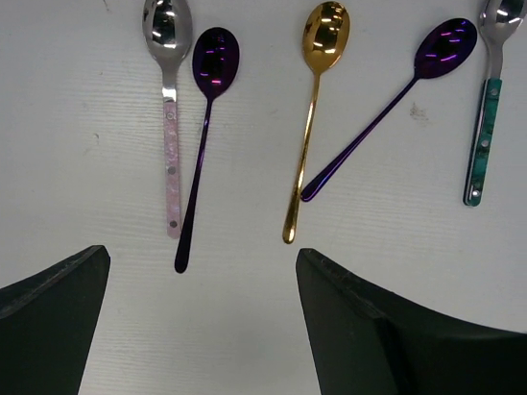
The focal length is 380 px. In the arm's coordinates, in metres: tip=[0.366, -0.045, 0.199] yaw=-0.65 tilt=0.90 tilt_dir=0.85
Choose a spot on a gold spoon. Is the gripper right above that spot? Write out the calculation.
Gold spoon: pixel (327, 28)
Going straight down, the gripper lands at: (192, 234)
Gap right in the image ≈ 0.110 m
Gap up in the image ≈ 0.172 m
Image right, in the arm's axes = (cos(yaw), sin(yaw)) = (cos(-0.65), sin(-0.65)) = (0.796, -0.605)
Image up, in the arm's axes = (-sin(yaw), cos(yaw)) = (0.605, 0.796)
Move = gap right · image right + gap up · image up = 0.110 · (0.796, -0.605) + 0.172 · (0.605, 0.796) = (0.192, 0.070) m
New position = tip + move = (0.366, -0.045) + (0.192, 0.070) = (0.558, 0.025) m
Distance to move = √(0.192² + 0.070²) = 0.204 m
Lined up (within 0.02 m)? 0.204 ≥ 0.02, so no
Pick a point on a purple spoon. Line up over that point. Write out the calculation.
Purple spoon: pixel (446, 47)
Going straight down, the gripper lands at: (192, 234)
Gap right in the image ≈ 0.216 m
Gap up in the image ≈ 0.160 m
Image right, in the arm's axes = (cos(yaw), sin(yaw)) = (cos(-0.65), sin(-0.65)) = (0.796, -0.605)
Image up, in the arm's axes = (-sin(yaw), cos(yaw)) = (0.605, 0.796)
Move = gap right · image right + gap up · image up = 0.216 · (0.796, -0.605) + 0.160 · (0.605, 0.796) = (0.269, -0.003) m
New position = tip + move = (0.366, -0.045) + (0.269, -0.003) = (0.635, -0.048) m
Distance to move = √(0.269² + (-0.003)²) = 0.269 m
Lined up before the move (within 0.02 m)? 0.269 ≥ 0.02, so no
